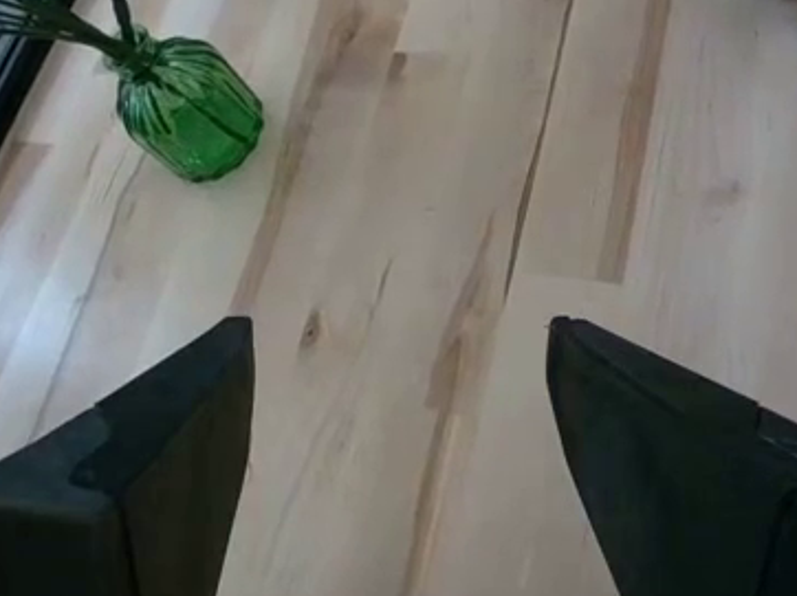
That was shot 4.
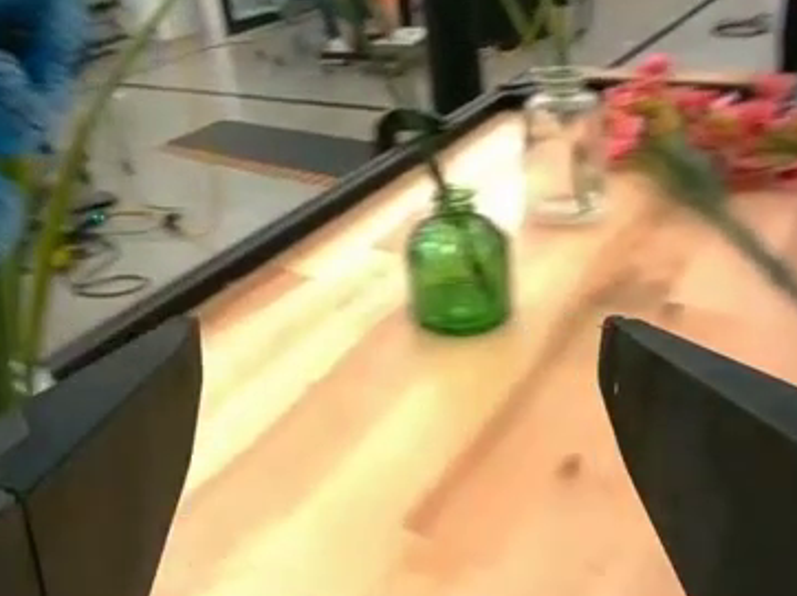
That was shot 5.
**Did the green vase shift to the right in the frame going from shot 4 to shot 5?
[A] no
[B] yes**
B

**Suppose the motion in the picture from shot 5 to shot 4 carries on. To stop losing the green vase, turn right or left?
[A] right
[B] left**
B

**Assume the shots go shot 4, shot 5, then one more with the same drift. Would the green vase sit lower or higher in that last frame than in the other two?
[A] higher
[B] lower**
B

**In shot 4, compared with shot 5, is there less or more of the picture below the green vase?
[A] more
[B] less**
A

